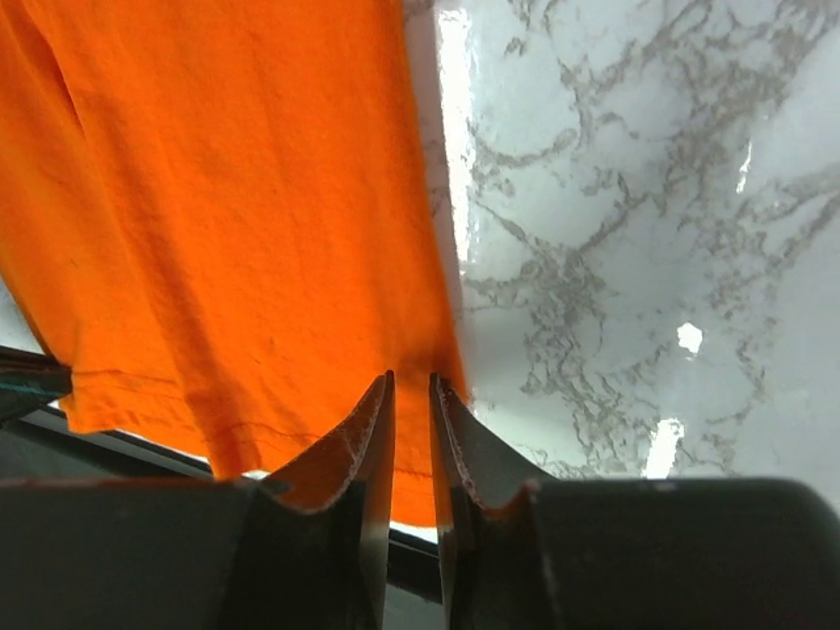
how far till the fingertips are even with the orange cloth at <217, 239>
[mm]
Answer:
Approximately 42 mm
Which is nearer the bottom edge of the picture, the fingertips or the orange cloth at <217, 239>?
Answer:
The fingertips
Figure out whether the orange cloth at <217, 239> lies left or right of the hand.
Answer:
Left
